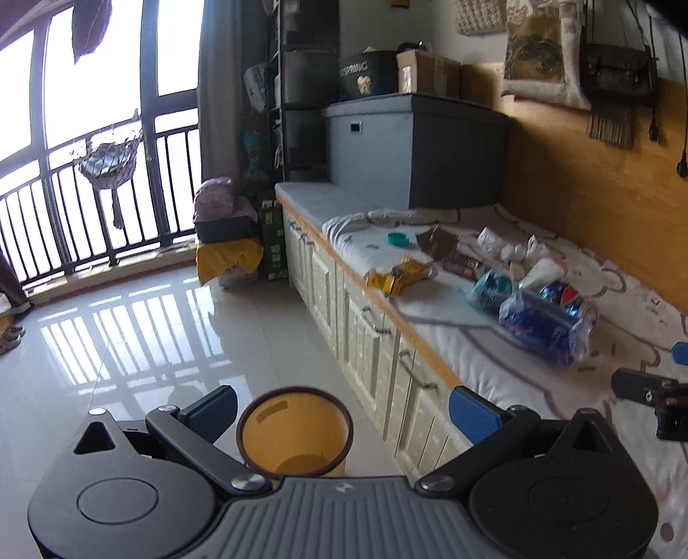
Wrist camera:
For this image, determine the depth of the point at (152, 526). Use cm. Leave out the unit. -> 4.1
Which object, the point at (281, 290) or the point at (287, 217), has more distance to the camera? -> point at (281, 290)
Distance of the point at (570, 434) from the lens in cm? Leave out the unit. -> 6.9
which is deeper the point at (523, 241) or the point at (281, 173) -> point at (281, 173)
Say the depth of the point at (249, 399). Use cm. Leave out the unit. -> 103.6
How far would I have to move to get from the point at (287, 217) to the point at (570, 434) in a straight line in cm? Leave out the unit. -> 144.8
How far are the point at (281, 290) and the point at (281, 173) from each other in cm? Leave out the unit. -> 60.0
